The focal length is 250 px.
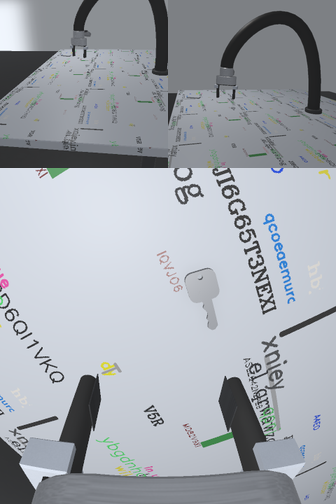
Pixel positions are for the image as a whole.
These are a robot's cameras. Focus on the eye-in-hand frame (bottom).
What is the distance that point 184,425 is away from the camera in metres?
0.256

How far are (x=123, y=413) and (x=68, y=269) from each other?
15.0 cm

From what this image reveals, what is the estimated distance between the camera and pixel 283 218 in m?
0.161

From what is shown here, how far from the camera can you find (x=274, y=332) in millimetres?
207

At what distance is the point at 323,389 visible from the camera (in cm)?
24.9

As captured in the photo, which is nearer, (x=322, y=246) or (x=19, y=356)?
(x=322, y=246)

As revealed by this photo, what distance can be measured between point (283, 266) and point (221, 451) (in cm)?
22.5

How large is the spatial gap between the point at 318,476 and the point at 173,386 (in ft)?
1.284

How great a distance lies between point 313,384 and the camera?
0.242 m

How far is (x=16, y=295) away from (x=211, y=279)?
155mm

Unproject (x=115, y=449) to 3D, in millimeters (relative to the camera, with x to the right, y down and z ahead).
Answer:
(-61, 136, 272)

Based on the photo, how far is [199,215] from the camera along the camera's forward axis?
159mm

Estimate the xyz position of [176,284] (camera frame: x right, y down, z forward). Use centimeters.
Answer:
(0.7, -3.8, 18.2)

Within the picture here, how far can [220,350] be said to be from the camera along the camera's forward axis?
0.212 m

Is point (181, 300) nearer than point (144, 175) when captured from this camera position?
No

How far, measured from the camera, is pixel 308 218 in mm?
160
